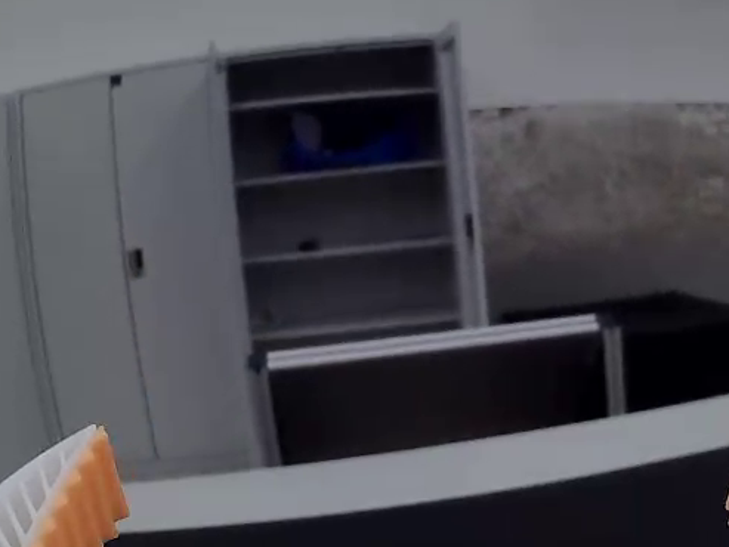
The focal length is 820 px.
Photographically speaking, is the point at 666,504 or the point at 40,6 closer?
the point at 666,504

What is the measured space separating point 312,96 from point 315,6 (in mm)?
507

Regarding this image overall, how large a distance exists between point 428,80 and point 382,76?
8.36 inches

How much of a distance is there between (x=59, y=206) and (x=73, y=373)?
75.2 centimetres

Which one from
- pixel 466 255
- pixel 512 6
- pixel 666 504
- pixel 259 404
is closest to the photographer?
pixel 666 504

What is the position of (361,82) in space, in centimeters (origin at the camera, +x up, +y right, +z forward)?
(88.1, -2.3, 365.4)

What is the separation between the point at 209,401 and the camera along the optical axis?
346.3cm

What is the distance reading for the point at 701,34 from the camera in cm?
397.6

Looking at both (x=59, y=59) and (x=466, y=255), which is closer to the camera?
(x=466, y=255)

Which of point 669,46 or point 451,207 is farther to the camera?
point 669,46

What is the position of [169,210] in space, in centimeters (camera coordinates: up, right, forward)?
(27.6, -84.5, 340.3)

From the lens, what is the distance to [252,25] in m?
3.687

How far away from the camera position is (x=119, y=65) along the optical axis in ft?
11.947

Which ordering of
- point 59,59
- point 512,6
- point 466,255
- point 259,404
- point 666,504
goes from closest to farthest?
point 666,504 < point 259,404 < point 466,255 < point 59,59 < point 512,6

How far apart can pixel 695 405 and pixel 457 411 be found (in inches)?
24.24

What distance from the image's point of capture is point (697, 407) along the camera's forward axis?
116.1 cm

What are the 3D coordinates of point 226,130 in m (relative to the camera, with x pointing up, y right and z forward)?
(0.610, -0.592, 3.377)

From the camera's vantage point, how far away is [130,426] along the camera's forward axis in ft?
11.382

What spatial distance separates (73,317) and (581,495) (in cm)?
300.6

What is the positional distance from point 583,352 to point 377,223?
2.124 m

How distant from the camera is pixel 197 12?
3660 mm

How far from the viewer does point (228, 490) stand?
1045 mm

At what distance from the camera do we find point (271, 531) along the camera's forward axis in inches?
33.88
